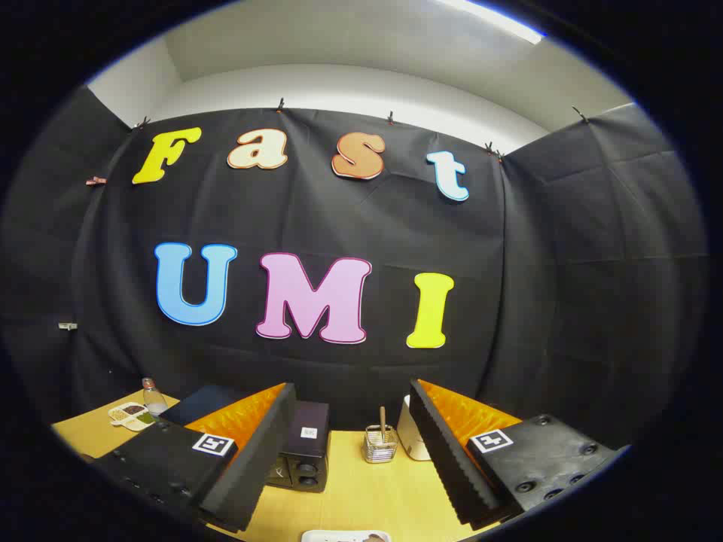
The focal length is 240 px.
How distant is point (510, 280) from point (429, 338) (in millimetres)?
484

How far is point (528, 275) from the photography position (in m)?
0.87

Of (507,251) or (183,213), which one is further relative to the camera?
(507,251)

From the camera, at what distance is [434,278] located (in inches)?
33.22

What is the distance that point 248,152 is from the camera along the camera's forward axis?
0.75 m

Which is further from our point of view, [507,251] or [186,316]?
[507,251]

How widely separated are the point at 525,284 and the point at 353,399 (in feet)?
2.85

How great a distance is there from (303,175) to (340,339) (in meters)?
0.66

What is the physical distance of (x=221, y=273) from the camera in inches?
27.50

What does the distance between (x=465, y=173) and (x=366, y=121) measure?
0.52 metres

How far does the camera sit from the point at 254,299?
0.71 metres

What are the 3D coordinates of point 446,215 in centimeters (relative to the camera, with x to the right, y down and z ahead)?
(33.6, -25.0, 89.0)

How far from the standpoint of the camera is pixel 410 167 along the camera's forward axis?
894 mm

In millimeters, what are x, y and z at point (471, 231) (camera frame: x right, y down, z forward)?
(450, -186, 907)

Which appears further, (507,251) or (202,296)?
(507,251)

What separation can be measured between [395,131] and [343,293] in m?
0.83

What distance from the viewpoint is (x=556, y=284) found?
0.76m

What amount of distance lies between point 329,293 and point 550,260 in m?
0.92

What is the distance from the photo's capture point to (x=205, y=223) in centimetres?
69.9

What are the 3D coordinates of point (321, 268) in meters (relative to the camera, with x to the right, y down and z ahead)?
(-0.128, -0.010, 0.766)

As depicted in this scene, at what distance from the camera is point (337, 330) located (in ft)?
2.48
